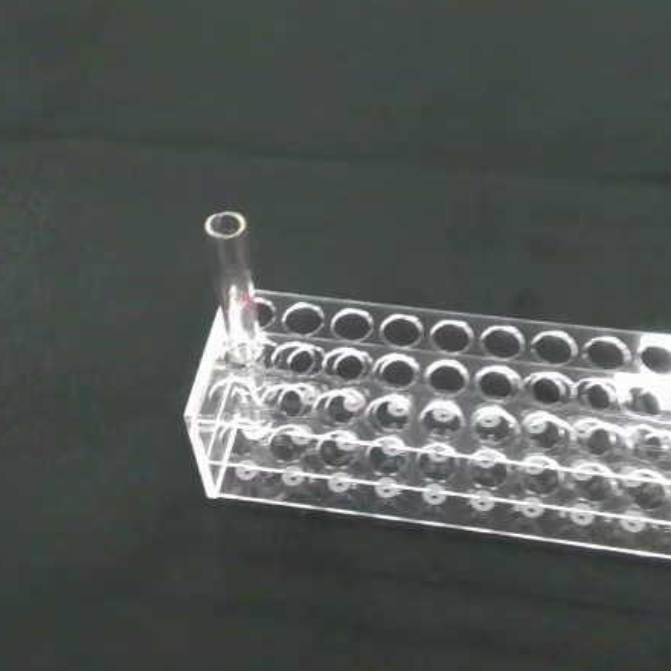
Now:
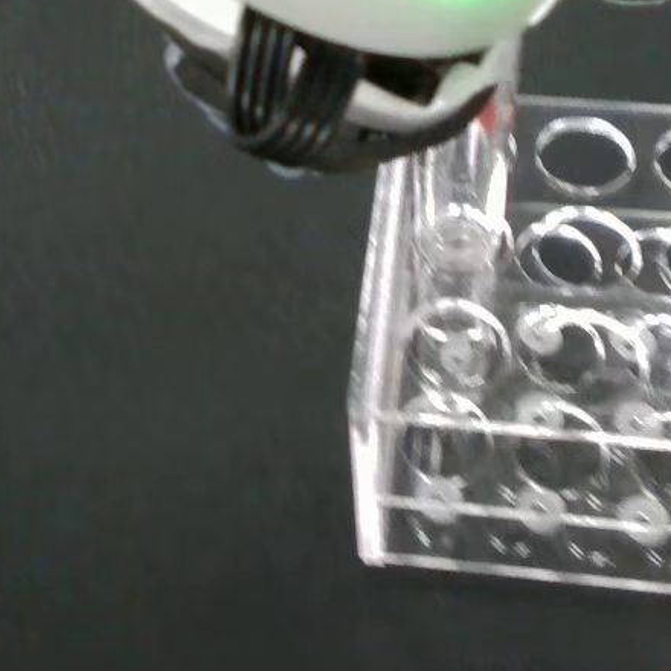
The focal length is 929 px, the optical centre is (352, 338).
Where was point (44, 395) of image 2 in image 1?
[47, 455]
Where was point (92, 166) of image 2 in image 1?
[73, 331]
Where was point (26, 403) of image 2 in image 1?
[38, 459]
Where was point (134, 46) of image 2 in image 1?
[98, 259]
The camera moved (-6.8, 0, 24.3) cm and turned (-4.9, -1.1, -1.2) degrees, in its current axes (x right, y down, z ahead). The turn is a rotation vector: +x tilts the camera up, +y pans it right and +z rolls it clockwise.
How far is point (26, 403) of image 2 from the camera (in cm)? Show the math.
In image 1: (38, 459)
Lens distortion: small
Without the rotation = (38, 459) rotated by (4.9, 1.1, 1.2) degrees = (58, 372)
Disparity in x = 58 - 26 = 32 px
Pixels from centre = 58 - 352 = -294 px
Depth = (focal length * move right - pixels from centre * move ahead) / disparity = (929 * (-6.8) - (-294) * 24.3) / 32 = (-6317.2 - (-7144.2)) / 32 = 827 / 32 = 25.8 cm
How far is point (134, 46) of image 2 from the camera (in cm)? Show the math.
In image 1: (98, 259)
Lens distortion: small
Without the rotation = (98, 259) rotated by (4.9, 1.1, 1.2) degrees = (117, 174)
Disparity in y = 174 - 46 = 128 px
Pixels from centre = 174 - 338 = -164 px
Depth = (focal length * move down - pixels from centre * move ahead) / disparity = (929 * 0 - (-164) * 24.3) / 128 = (0 - (-3985.2)) / 128 = 3985.2 / 128 = 31.1 cm
